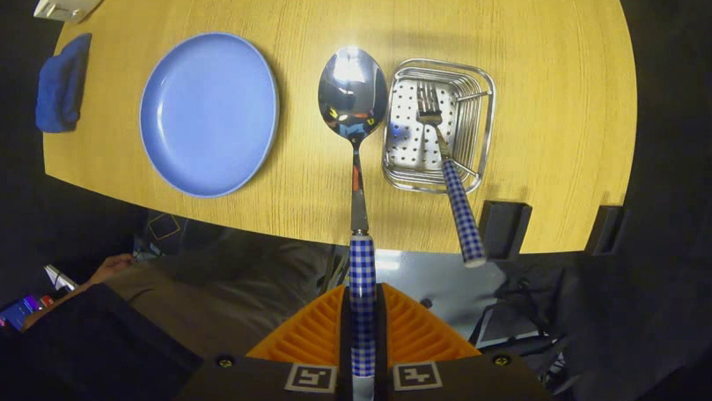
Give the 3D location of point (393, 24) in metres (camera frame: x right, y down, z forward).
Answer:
(0.039, -0.212, 0.249)

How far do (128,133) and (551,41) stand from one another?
600mm

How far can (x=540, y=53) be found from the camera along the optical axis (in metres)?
0.24

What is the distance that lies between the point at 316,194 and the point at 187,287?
0.866 feet

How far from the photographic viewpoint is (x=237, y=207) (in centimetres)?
33.2

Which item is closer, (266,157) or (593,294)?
(266,157)

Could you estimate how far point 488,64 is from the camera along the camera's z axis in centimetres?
25.2

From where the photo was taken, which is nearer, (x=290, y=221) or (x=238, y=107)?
(x=238, y=107)

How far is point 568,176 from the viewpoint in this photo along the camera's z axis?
27.8 cm

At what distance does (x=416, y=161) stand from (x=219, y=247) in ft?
1.53

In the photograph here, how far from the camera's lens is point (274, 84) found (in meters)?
0.26

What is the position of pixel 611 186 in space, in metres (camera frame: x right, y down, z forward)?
(0.338, -0.011, 0.271)

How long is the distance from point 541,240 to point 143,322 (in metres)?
0.48

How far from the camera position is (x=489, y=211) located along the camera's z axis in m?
0.29

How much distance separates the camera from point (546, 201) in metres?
0.29

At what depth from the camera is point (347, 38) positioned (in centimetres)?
26.0

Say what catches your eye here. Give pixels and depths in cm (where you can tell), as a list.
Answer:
- blue plate [209,112]: 29.4 cm
- wire cutlery holder [438,124]
- spoon [353,102]
- blue cloth [61,83]

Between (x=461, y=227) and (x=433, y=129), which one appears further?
(x=433, y=129)
